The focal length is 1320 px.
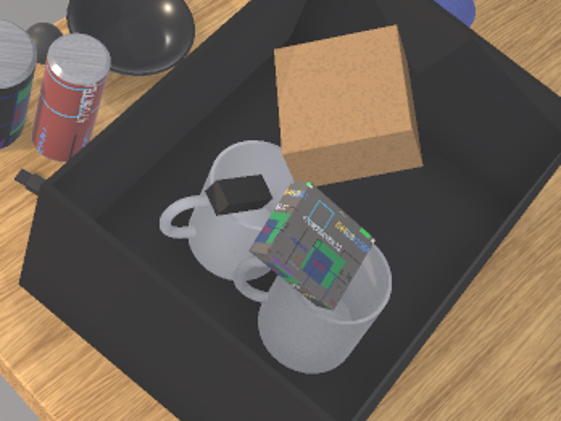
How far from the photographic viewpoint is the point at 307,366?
116.1cm

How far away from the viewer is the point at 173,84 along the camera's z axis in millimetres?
1100

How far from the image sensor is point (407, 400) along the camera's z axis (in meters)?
1.19

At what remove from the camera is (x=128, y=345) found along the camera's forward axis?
3.584 ft

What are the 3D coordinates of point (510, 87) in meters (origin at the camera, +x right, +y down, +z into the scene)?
(0.213, -0.113, 1.207)

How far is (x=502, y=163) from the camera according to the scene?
4.203 ft

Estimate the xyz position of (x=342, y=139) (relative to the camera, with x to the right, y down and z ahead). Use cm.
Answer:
(5.1, -5.9, 109.0)

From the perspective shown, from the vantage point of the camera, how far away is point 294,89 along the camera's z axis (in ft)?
3.70

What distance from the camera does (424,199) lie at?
1.30 meters

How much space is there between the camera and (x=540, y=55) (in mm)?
1436

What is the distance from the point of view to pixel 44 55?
4.055 ft
